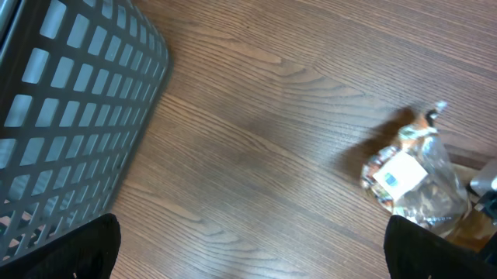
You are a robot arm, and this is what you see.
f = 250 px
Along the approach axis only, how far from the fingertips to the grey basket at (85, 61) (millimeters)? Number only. 172
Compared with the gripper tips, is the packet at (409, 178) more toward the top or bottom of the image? top
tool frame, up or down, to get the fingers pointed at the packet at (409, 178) down
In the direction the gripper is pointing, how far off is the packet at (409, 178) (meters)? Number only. 0.189
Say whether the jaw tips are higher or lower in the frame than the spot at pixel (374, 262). higher
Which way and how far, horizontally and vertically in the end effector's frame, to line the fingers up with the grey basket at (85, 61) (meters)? 0.153 to the left and 0.036 up
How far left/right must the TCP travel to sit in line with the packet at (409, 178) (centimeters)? 19.9 to the right
